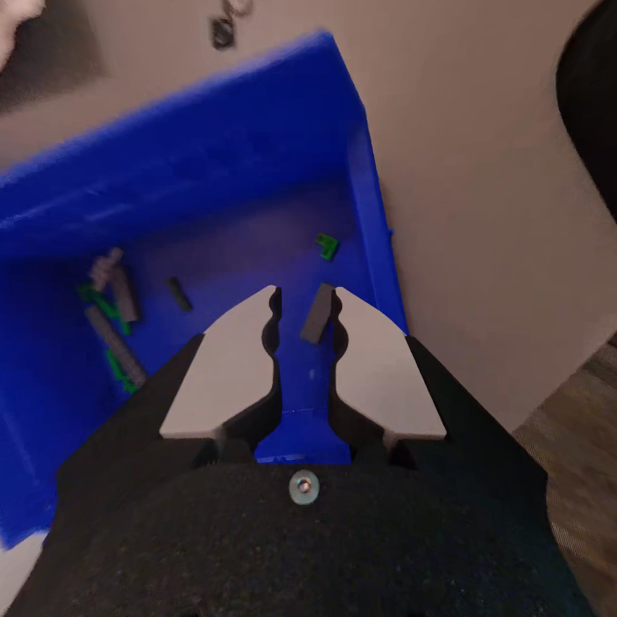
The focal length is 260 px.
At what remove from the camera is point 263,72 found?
97 mm

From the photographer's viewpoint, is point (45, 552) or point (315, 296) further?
point (315, 296)

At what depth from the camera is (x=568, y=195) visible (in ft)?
0.553

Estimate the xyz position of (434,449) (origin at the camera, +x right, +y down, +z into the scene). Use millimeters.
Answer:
(29, 33, 60)

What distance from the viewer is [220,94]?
102mm

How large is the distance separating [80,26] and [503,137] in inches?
12.89

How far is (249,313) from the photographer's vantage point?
0.341 ft

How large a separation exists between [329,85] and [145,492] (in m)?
0.149

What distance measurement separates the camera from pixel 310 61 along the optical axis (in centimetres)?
9.7

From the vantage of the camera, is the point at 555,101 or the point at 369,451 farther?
the point at 555,101

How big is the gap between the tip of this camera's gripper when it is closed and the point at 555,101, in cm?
19.6

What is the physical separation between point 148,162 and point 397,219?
15.9 centimetres

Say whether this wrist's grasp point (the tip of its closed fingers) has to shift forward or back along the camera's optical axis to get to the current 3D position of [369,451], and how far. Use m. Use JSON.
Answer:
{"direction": "back", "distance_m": 0.085}

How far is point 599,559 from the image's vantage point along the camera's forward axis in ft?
3.233

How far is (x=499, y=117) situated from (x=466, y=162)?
1.21 inches

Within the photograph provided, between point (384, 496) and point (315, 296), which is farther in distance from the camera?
point (315, 296)

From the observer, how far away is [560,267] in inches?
6.97

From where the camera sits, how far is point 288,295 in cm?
21.3

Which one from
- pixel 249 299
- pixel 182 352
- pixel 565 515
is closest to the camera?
pixel 182 352

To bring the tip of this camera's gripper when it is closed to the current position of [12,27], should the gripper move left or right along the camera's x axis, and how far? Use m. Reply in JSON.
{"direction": "left", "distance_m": 0.204}

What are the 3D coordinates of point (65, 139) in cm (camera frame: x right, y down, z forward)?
(-21.0, -14.6, 22.4)

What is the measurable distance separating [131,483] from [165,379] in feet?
0.091

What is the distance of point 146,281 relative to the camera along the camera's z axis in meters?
0.234

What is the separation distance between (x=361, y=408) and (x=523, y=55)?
23.6 cm

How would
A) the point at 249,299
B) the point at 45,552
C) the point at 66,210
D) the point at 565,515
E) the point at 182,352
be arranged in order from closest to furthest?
the point at 45,552
the point at 182,352
the point at 249,299
the point at 66,210
the point at 565,515

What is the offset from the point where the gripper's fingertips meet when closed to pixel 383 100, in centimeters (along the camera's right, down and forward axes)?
(5.3, -13.4, 3.4)

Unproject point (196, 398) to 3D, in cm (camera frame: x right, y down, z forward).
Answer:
(-3.0, 2.4, 6.9)
